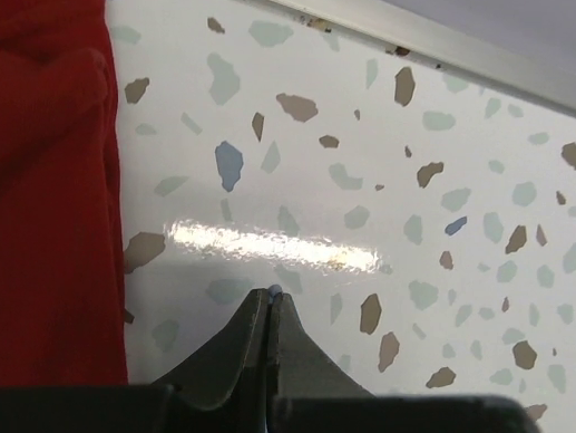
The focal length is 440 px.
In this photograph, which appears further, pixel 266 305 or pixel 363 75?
pixel 363 75

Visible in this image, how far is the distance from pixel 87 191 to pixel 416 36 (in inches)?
7.08

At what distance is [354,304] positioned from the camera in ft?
0.714

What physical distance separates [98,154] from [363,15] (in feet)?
0.482

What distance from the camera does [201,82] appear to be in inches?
7.56

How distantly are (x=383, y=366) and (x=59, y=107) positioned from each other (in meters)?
0.187

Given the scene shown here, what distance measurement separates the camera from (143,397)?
0.033m

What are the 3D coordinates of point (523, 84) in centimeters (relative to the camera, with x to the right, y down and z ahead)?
(13.9, -7.8, 25.4)

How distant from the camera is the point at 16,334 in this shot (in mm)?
145

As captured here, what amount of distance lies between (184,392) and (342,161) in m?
0.162

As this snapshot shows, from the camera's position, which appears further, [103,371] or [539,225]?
[539,225]

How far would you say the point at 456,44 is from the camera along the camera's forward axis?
236 millimetres

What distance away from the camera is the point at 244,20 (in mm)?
198

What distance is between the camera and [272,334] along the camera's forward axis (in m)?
0.103

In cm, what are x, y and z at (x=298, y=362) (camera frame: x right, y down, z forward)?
(0.2, 2.9, 8.5)

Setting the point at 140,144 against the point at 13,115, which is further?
the point at 140,144

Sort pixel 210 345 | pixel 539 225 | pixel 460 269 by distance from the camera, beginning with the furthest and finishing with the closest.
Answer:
pixel 539 225 > pixel 460 269 > pixel 210 345

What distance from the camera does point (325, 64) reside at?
21.2 cm

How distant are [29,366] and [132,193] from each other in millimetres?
74

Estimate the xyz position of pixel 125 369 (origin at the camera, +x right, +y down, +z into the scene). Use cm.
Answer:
(-6.1, 5.7, 16.0)

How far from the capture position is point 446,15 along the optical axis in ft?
0.737

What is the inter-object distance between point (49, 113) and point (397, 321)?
182mm

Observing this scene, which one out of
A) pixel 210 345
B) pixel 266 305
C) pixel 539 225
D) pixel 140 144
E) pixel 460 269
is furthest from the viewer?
pixel 539 225
